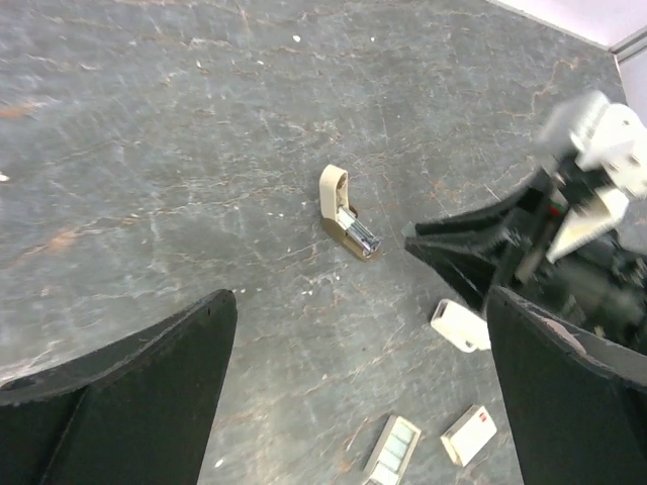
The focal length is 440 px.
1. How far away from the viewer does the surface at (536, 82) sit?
Approximately 24.5 inches
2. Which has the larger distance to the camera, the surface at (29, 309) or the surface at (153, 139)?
The surface at (153, 139)
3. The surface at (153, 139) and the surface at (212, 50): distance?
Approximately 4.3 inches
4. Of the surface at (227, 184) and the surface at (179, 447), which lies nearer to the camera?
The surface at (179, 447)
